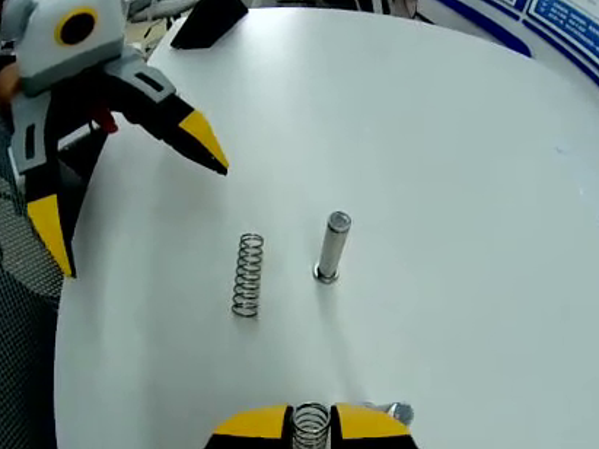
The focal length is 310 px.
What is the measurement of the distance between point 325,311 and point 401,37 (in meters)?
0.544

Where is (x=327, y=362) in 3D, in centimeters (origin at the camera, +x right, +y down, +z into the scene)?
(1.6, 7.9, 16.4)

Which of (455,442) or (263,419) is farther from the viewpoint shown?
(455,442)

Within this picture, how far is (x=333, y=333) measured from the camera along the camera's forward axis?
17.5cm

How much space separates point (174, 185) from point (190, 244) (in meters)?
0.061

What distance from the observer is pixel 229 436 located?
0.235ft

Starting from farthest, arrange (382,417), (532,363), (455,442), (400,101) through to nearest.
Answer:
(400,101)
(532,363)
(455,442)
(382,417)

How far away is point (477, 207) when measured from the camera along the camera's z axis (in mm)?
242

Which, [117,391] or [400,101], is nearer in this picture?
[117,391]

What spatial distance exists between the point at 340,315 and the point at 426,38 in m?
0.597

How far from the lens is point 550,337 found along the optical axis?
0.173m

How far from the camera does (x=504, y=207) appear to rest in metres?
0.246

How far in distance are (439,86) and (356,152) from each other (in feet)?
0.724

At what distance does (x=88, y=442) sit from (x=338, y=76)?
0.434 meters

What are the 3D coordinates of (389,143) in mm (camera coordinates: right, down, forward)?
(85, -79, 280)

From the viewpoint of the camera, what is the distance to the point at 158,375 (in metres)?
0.153

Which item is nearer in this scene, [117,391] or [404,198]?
[117,391]

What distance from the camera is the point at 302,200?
0.761 ft

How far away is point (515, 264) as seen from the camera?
0.210 metres

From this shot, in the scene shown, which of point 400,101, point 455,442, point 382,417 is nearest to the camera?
point 382,417

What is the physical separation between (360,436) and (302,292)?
0.393 feet

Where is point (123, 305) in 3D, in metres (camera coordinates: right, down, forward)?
(-0.119, 0.051, 0.176)

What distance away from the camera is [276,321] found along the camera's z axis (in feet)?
0.582
